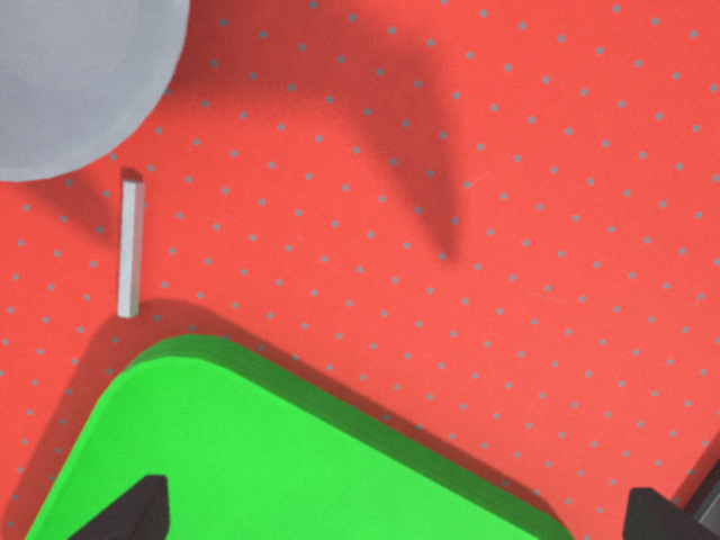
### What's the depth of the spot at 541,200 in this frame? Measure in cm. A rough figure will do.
17

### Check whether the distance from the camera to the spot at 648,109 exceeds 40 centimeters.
no

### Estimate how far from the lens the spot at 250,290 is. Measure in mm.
175

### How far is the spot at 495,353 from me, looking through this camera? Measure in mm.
178

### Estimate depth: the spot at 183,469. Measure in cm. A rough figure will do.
19

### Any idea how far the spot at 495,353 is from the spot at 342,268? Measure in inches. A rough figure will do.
2

